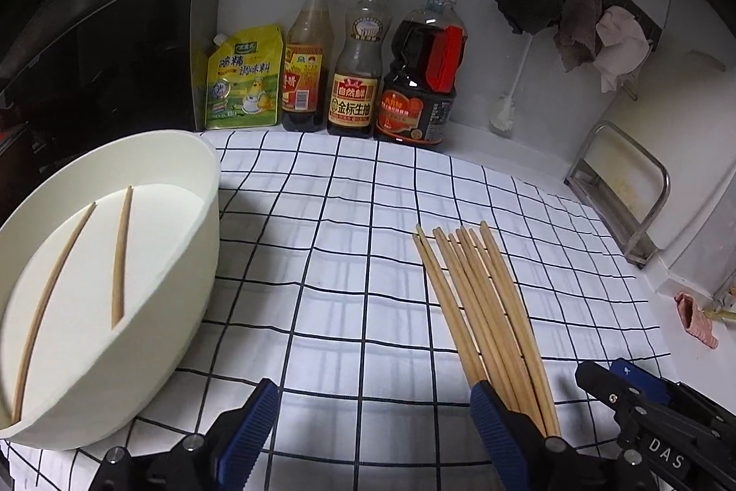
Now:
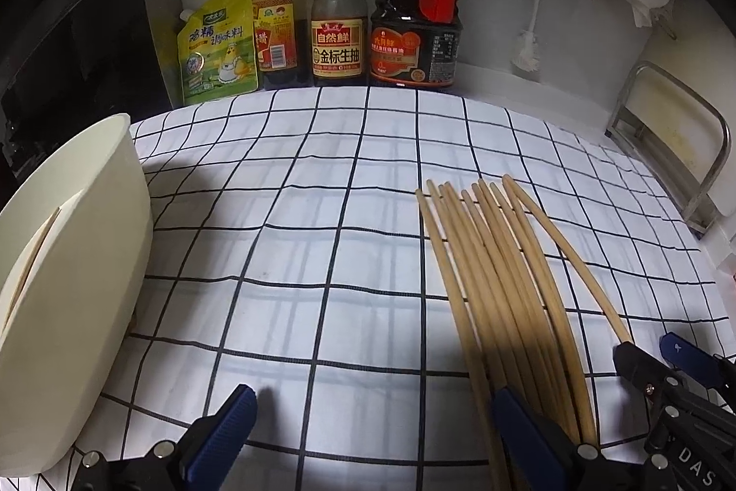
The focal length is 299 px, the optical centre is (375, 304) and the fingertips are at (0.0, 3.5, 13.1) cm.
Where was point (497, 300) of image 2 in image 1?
[474, 308]
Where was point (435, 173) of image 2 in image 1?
[429, 219]
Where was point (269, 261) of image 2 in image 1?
[321, 273]
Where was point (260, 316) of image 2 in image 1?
[320, 312]
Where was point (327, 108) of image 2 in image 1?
[346, 156]
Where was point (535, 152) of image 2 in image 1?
[502, 203]
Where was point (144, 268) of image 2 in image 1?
[216, 269]
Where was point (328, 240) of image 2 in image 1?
[362, 263]
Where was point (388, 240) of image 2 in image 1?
[402, 266]
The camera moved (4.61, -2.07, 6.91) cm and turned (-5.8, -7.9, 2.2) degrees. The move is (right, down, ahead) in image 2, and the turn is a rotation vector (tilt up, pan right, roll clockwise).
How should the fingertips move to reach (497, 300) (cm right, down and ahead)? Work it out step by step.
Same point in image 1: (474, 308)
Lens distortion: small
With the camera's turn undone = (474, 308) rotated by (5.8, 7.9, -2.2) degrees = (522, 272)
Shift in y = 272 - 300 = -28 px
Pixels from centre = 272 - 304 = -32 px
Depth = (focal length × move down - pixels from centre × move ahead) / shift = (299 × (-2.07) - (-32) × 6.91) / (-28) = (-618.93 - (-221.12)) / (-28) = -397.81 / (-28) = 14.2 cm
Right of the camera ≈ 6.2 cm
Down from the camera ≈ -0.2 cm
From the fingertips = (right, down, depth) - fingertips = (6.2, -0.2, 14.2) - (0.0, 3.5, 13.1) = (6.2, -3.7, 1.1) cm
Would closing now pinch that exact spot? no
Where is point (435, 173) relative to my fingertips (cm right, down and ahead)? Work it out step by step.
Same point in image 1: (429, 219)
Lens distortion: small
With the camera's turn undone = (429, 219) rotated by (5.8, 7.9, -2.2) degrees = (472, 178)
Shift in x = 472 - 435 = 37 px
Pixels from centre = 472 - 375 = 97 px
Depth = (focal length × move right - pixels from centre × move ahead) / shift = (299 × 4.61 - 97 × 6.91) / 37 = (1378.39 - 670.27) / 37 = 708.12 / 37 = 19.1 cm
Right of the camera ≈ 4.2 cm
Down from the camera ≈ -9.2 cm
From the fingertips = (right, down, depth) - fingertips = (4.2, -9.2, 19.1) - (0.0, 3.5, 13.1) = (4.2, -12.7, 6.0) cm
Would closing now pinch that exact spot? no
